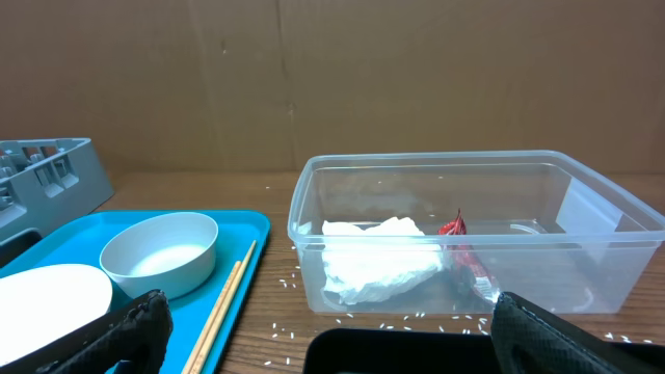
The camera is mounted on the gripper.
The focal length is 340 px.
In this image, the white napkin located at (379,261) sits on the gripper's right.
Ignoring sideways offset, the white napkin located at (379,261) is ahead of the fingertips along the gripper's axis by seventeen centimetres.
